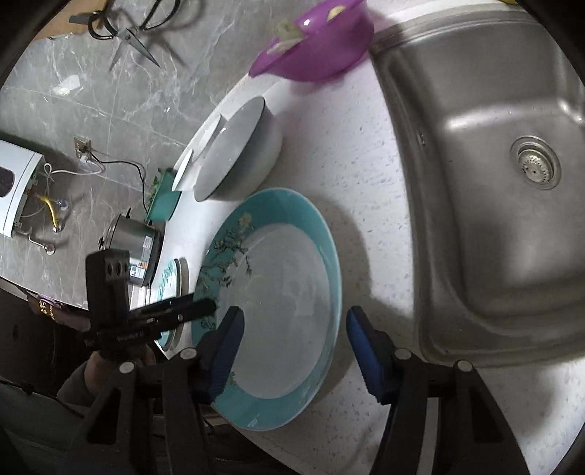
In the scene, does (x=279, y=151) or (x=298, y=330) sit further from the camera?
(x=279, y=151)

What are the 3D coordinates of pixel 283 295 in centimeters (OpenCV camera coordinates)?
(-0.7, 3.0, 15.8)

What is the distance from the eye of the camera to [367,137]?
0.137 metres

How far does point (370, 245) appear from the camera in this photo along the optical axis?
0.380 ft

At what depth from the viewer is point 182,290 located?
348mm

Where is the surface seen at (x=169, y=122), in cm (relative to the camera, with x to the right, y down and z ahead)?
(-33.5, -35.0, 45.4)

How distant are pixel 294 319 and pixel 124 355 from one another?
7.31 inches

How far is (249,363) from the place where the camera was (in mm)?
163

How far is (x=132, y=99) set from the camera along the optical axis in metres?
0.353

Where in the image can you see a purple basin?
(314, 40)

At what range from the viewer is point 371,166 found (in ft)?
0.422

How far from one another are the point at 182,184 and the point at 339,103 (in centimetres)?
39.8

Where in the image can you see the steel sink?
(493, 145)

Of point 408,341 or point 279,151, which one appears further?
point 279,151

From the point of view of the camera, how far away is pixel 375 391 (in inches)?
2.50

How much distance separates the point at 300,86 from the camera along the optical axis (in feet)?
0.813

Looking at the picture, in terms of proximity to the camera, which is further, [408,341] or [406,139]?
[406,139]

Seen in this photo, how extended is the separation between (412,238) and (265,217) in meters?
0.130

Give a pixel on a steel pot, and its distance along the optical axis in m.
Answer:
(135, 251), 0.582 m

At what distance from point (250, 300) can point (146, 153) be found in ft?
2.262
